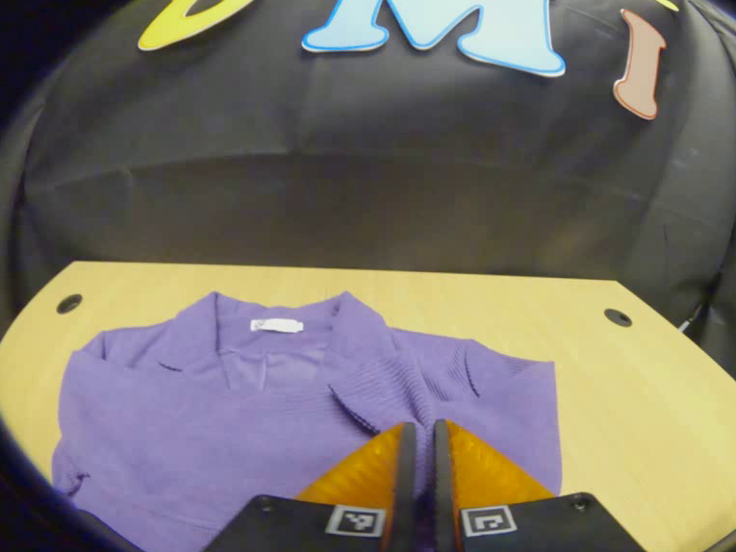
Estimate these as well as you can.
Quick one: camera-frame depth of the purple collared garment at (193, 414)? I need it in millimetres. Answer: 204 mm
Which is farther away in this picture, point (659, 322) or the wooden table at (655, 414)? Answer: Point (659, 322)
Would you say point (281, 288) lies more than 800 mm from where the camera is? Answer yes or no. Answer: No
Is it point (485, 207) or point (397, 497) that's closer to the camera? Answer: Point (397, 497)
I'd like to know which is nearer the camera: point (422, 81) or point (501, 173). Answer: Point (422, 81)
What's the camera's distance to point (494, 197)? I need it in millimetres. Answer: 420 mm
